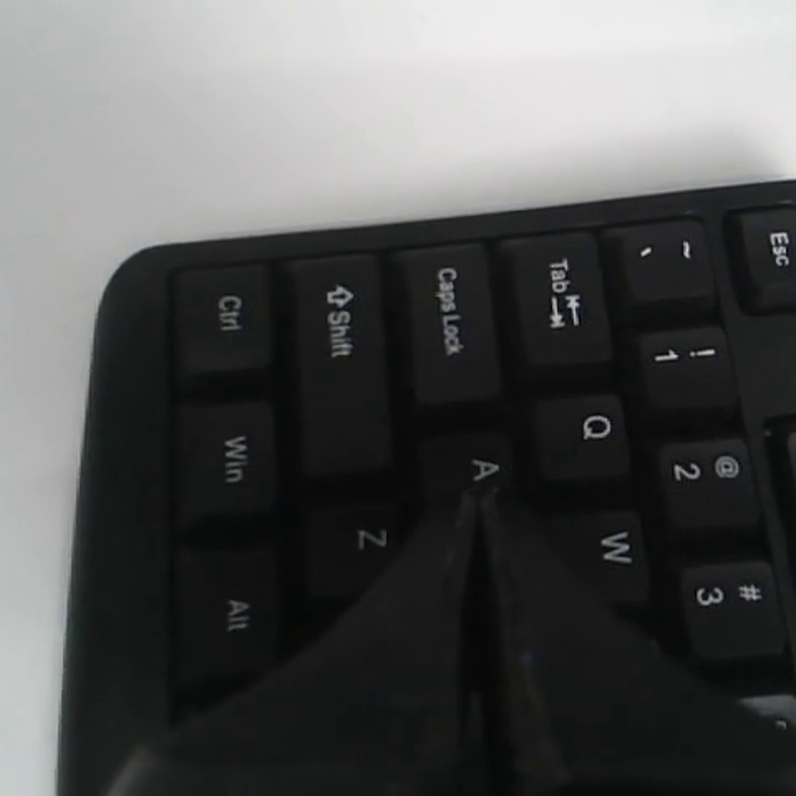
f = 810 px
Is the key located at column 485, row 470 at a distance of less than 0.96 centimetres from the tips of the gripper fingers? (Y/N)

N

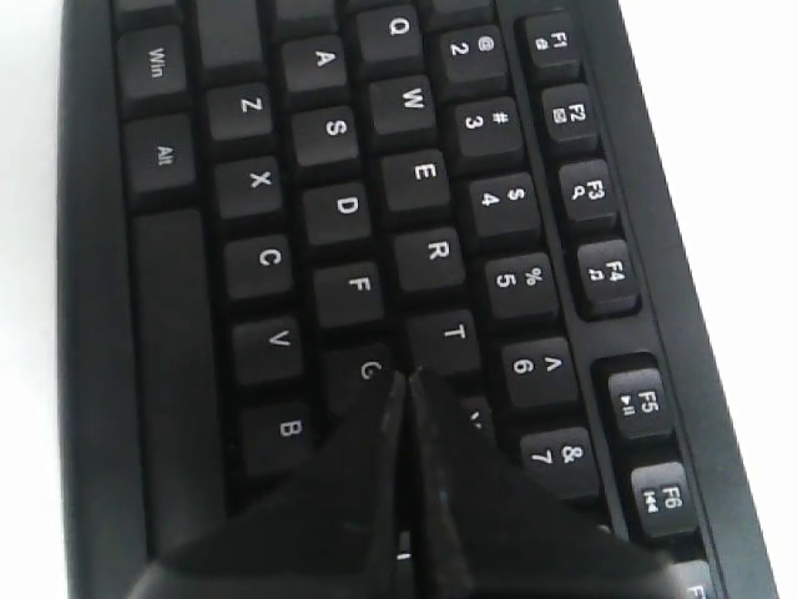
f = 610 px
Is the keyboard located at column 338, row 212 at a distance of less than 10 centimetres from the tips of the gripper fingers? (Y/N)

Y

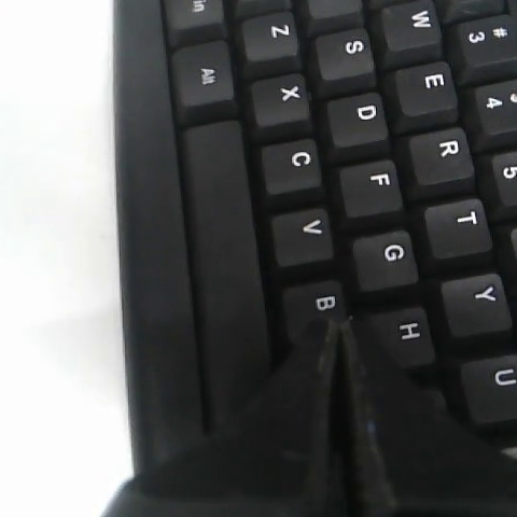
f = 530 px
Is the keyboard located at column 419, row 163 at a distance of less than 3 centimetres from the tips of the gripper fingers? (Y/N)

N

